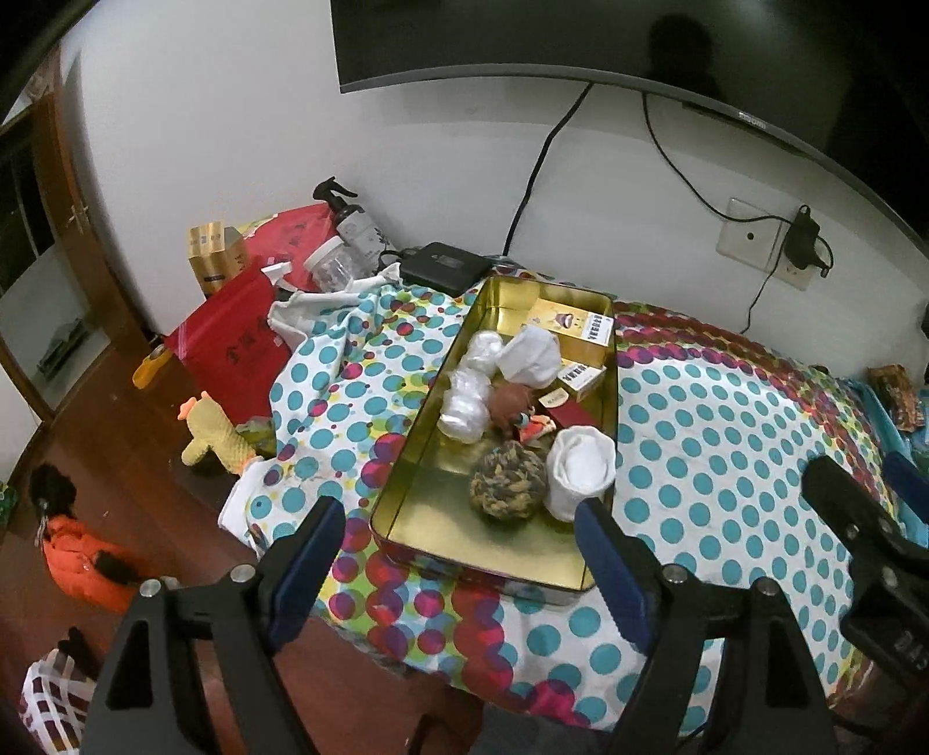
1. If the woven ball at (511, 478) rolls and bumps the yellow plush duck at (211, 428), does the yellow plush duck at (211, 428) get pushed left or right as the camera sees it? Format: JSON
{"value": "left"}
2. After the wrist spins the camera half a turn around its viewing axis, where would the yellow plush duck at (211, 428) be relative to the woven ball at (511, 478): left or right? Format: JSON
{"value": "right"}
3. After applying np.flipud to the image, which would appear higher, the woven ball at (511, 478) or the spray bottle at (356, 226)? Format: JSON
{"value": "the woven ball"}
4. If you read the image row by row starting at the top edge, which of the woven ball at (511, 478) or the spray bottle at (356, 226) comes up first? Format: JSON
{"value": "the spray bottle"}
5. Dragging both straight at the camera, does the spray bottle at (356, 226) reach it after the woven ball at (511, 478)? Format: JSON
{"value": "yes"}
